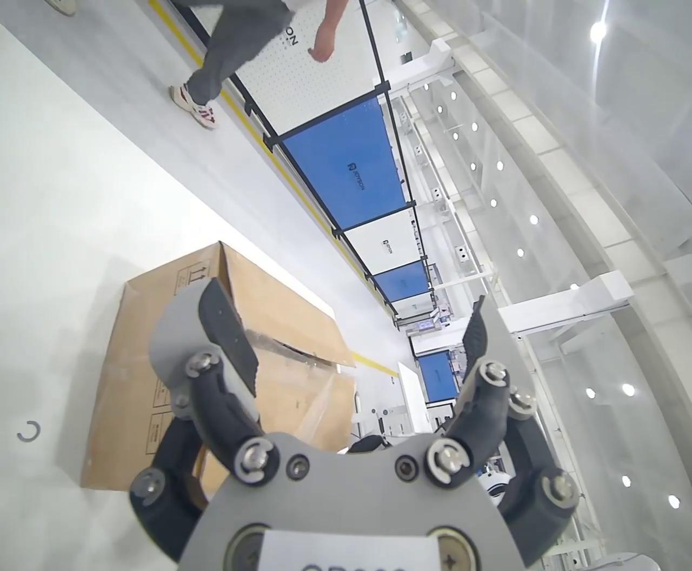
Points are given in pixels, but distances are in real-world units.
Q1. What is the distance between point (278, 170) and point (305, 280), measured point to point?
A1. Approx. 1.12 m

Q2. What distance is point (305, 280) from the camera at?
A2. Approx. 2.38 m

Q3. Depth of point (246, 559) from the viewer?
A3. Approx. 0.05 m

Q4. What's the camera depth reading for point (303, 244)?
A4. Approx. 2.57 m

